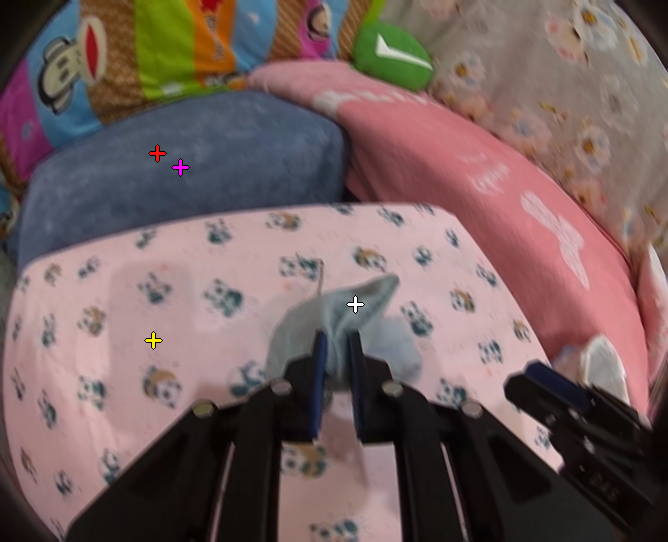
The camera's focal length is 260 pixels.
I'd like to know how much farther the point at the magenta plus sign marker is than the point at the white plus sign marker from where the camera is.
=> 170 millimetres
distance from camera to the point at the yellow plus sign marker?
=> 160 millimetres
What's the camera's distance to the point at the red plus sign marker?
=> 315 millimetres
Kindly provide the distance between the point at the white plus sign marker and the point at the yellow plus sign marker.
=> 162 millimetres
